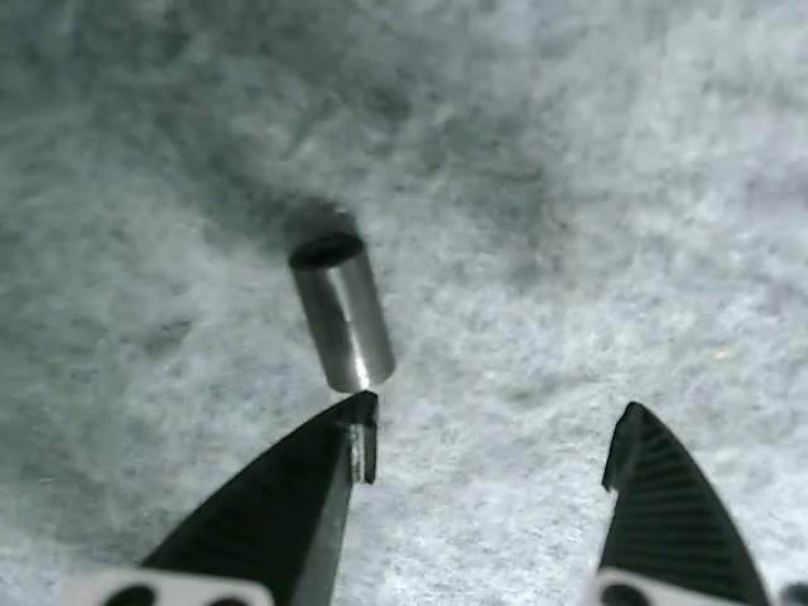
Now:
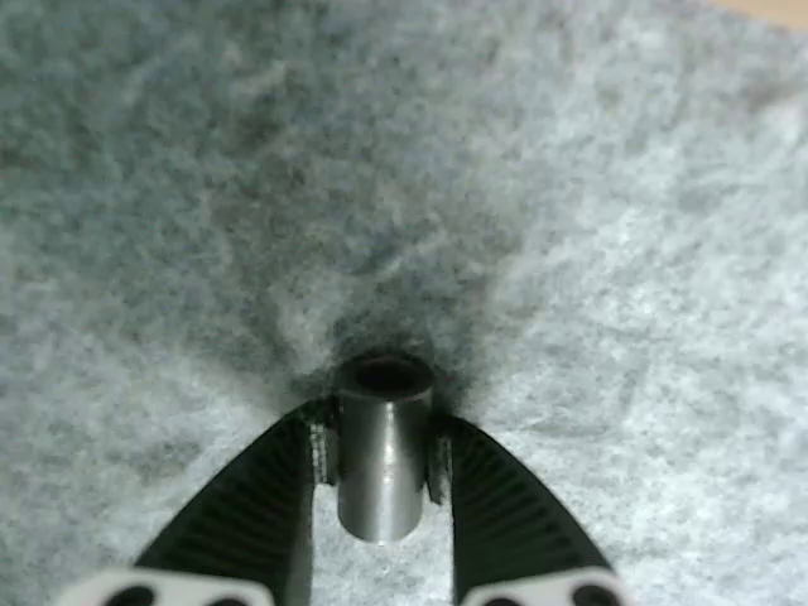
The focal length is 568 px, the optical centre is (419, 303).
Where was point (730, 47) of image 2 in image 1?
out of view
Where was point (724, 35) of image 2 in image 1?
out of view
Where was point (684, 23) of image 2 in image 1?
out of view
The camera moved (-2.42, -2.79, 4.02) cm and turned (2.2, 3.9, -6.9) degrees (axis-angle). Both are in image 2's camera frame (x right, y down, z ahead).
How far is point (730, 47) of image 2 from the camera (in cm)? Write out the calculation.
In image 1: out of view, so can't triangulate
Depth: about 10.7 cm
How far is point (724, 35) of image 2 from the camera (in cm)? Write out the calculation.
In image 1: out of view, so can't triangulate
Depth: about 10.7 cm
